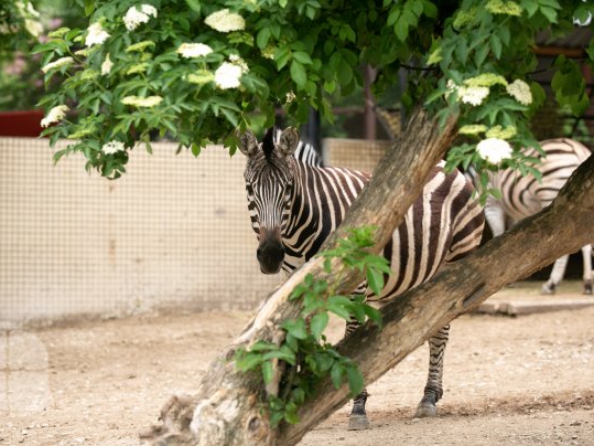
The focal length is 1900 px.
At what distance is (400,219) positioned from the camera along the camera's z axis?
7.62 meters

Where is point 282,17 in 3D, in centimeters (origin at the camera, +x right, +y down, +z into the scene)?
(-5, -71, 652)

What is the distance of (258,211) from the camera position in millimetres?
9179

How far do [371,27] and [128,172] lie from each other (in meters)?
11.0

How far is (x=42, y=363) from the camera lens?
15.3 meters

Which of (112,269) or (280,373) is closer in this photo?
(280,373)

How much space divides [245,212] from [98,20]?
12.4 metres

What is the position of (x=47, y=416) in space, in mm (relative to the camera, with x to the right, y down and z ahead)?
(-1545, 1199, 11757)

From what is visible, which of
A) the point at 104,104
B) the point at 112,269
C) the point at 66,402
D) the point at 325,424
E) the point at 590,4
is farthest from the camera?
the point at 112,269

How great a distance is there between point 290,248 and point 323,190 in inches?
18.9

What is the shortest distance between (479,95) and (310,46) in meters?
0.92

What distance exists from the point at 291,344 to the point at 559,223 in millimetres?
1840

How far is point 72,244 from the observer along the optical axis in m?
18.1

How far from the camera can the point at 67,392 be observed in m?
13.4

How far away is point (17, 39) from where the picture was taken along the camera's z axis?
1774 centimetres

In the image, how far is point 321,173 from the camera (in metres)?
10.9

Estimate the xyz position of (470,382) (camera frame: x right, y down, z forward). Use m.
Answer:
(1.20, 1.10, 13.15)

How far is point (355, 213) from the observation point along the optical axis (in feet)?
25.0

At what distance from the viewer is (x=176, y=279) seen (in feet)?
61.2

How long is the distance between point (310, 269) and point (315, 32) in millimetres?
977

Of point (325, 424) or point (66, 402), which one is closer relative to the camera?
point (325, 424)

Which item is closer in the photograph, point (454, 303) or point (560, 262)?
point (454, 303)

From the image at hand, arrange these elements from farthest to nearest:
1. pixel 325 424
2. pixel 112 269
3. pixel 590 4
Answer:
pixel 112 269 → pixel 325 424 → pixel 590 4
